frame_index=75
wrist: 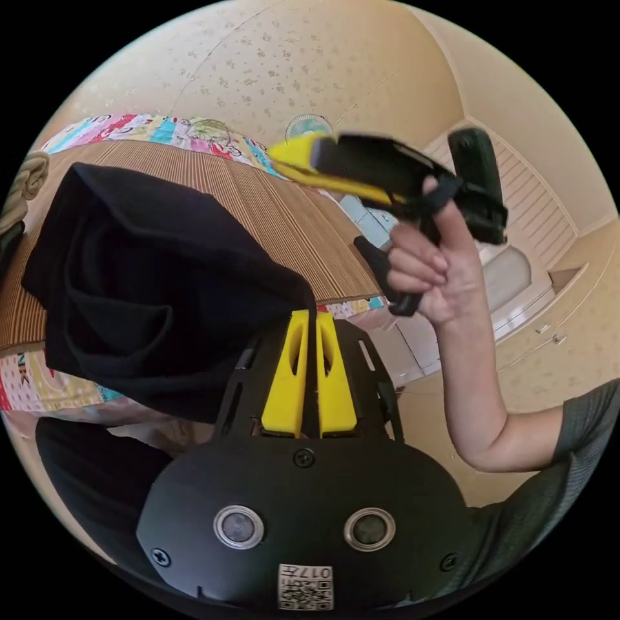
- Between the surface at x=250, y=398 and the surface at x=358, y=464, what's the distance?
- ~4.8 cm
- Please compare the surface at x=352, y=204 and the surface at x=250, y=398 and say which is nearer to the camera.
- the surface at x=250, y=398
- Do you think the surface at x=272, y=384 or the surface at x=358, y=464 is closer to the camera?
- the surface at x=358, y=464
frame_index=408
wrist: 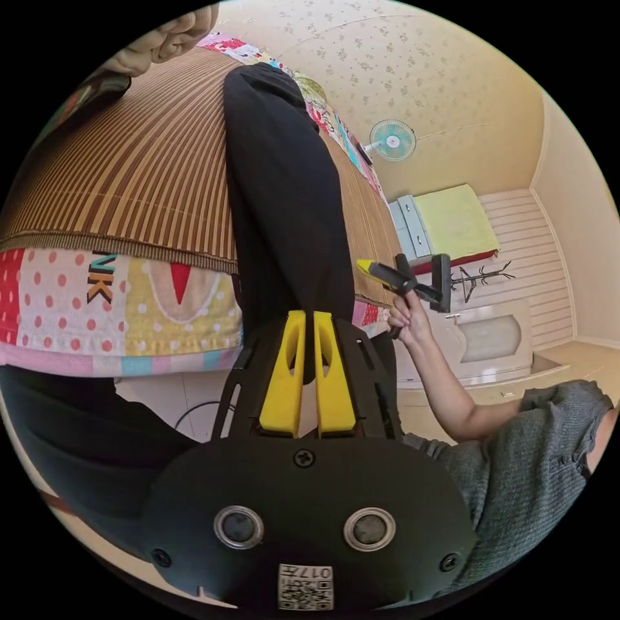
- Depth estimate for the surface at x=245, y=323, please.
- ~20.6 cm
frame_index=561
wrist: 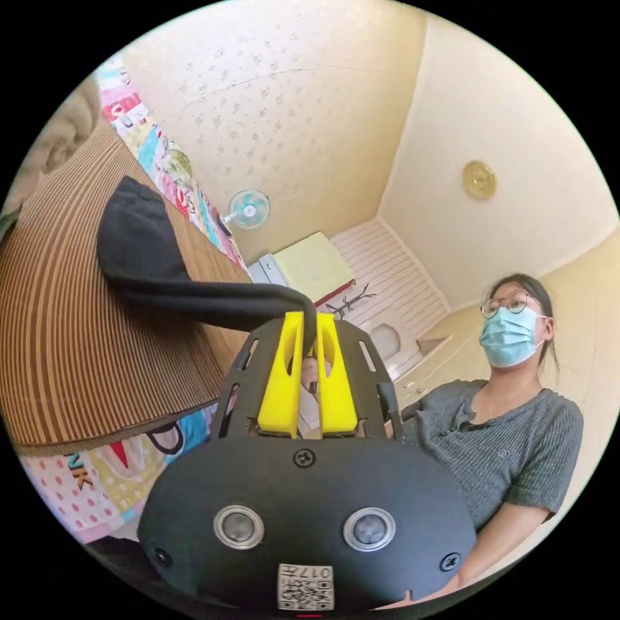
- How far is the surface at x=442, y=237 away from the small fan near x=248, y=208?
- ~263.9 cm
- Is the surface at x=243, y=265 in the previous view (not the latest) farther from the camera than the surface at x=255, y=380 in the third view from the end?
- yes
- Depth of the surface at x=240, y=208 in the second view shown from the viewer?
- ~19.3 cm
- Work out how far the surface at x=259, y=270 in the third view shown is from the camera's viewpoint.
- ~257.9 cm
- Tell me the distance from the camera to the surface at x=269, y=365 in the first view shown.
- ~8.2 cm
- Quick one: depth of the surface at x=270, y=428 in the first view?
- ~5.9 cm
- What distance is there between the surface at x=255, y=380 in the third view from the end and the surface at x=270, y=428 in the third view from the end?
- ~2.3 cm
